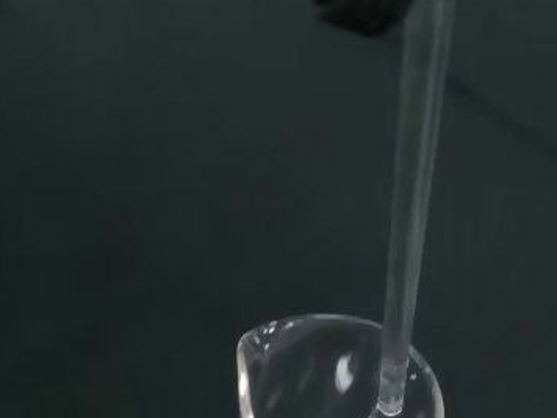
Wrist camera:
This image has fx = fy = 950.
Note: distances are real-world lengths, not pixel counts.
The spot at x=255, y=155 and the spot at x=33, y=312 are 15.0 cm apart.
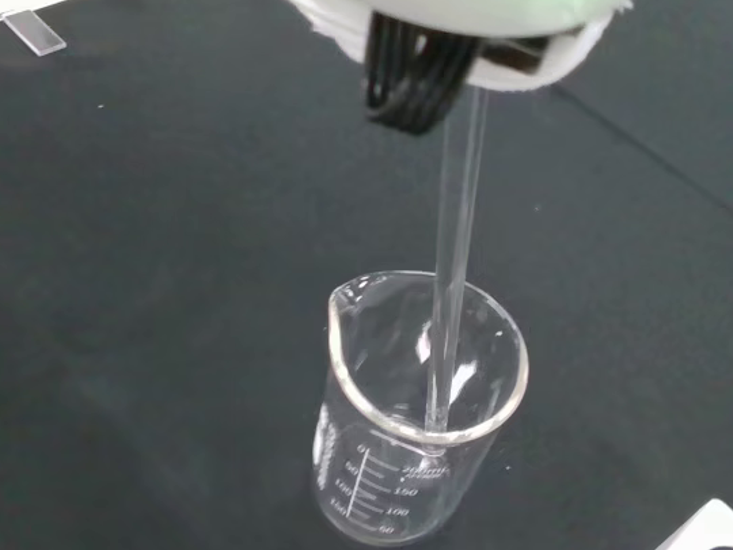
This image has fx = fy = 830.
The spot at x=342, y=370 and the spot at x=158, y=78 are 29.5 cm apart.
